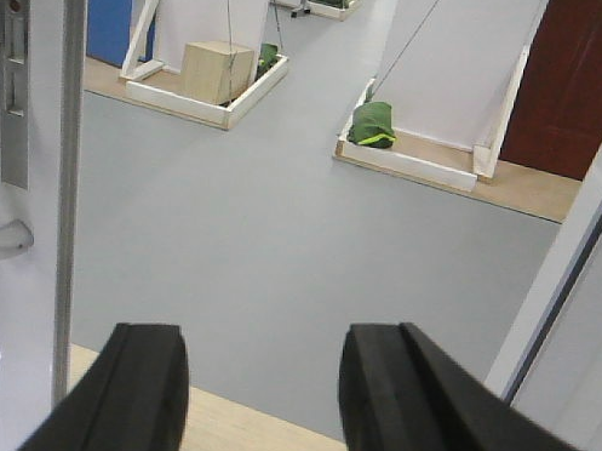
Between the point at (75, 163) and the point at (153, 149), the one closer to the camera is the point at (75, 163).
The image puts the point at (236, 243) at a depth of 1.95 m.
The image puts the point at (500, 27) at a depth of 2.74 m.
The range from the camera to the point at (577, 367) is 0.40 m.
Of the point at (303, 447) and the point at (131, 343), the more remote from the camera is the point at (303, 447).
